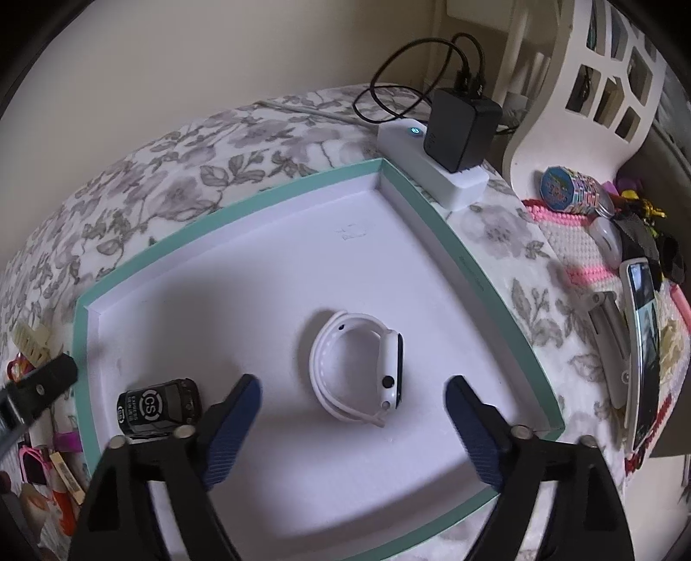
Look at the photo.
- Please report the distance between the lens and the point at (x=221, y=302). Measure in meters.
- 0.167 meters
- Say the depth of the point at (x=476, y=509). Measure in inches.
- 3.6 inches
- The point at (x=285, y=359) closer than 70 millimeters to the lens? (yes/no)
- No
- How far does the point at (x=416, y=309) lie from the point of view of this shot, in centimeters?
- 16.6 centimeters
